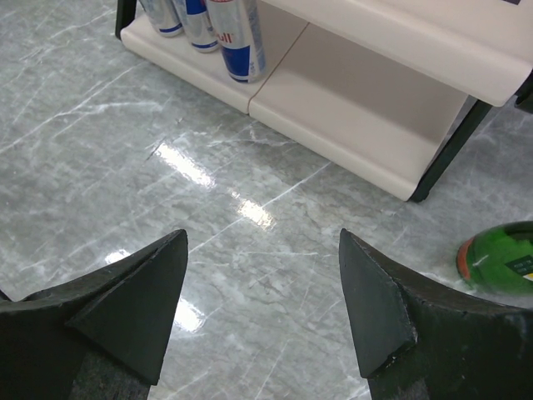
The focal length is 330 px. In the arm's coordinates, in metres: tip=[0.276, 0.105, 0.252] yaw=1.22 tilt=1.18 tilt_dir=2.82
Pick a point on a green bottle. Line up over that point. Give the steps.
Green bottle: pixel (495, 260)
Where the gripper would land: (289, 277)
Error right in the picture: about 0.192 m
Error up in the picture: about 0.008 m
Picture right, in the arm's axes = (cos(yaw), sin(yaw)) = (cos(1.22), sin(1.22)) = (0.344, 0.939)
Picture up, in the arm's axes = (-sin(yaw), cos(yaw)) = (-0.939, 0.344)
Move = error right * picture right + error up * picture up = 0.192 * (0.344, 0.939) + 0.008 * (-0.939, 0.344) = (0.059, 0.183) m
Target = tip + move = (0.276, 0.105) + (0.059, 0.183) = (0.335, 0.288) m
Length of the move = sqrt(0.059^2 + 0.183^2) = 0.192 m
Lined up already (within 0.02 m)? 0.192 >= 0.02, so no
